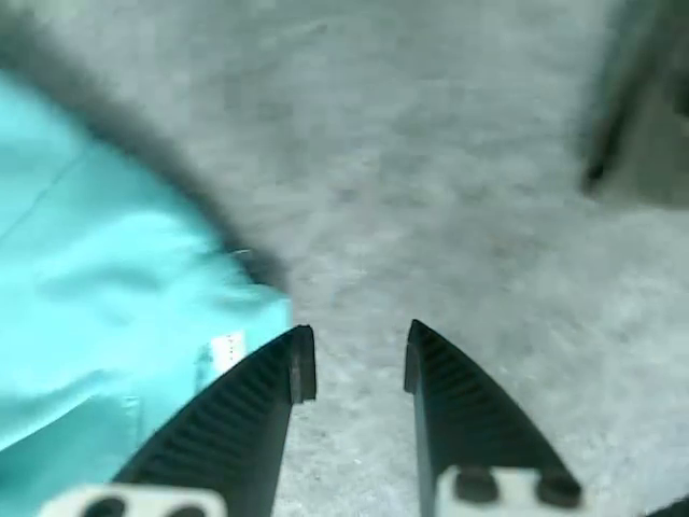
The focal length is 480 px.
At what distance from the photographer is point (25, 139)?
122 mm

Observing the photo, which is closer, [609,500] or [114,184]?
[114,184]

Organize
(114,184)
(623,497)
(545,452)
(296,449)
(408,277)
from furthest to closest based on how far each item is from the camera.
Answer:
(623,497), (296,449), (408,277), (114,184), (545,452)

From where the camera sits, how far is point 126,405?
0.167 meters

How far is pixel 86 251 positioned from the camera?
131 millimetres

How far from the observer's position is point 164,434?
0.090 metres

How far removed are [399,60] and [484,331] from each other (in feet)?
0.340

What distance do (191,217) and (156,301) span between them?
2.6cm

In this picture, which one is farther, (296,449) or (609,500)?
(609,500)

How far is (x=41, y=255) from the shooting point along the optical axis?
0.128 meters

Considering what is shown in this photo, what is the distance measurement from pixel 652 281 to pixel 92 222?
187 mm

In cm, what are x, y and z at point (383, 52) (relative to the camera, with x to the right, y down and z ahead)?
(1.1, -5.7, 13.4)

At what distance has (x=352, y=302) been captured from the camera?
0.574 feet

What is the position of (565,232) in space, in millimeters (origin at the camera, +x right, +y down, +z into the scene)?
(76, -10, 166)

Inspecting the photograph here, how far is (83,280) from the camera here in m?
0.133

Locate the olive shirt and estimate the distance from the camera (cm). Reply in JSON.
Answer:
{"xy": [646, 129], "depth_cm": 14.9}

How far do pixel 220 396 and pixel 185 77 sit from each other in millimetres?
87

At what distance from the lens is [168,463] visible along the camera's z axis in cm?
8.3
